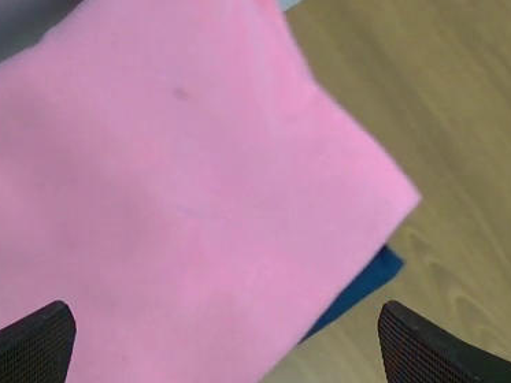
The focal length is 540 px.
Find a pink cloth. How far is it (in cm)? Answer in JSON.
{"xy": [152, 171], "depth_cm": 25.9}
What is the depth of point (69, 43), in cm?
24.8
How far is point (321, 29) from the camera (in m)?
0.404
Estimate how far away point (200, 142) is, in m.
0.271
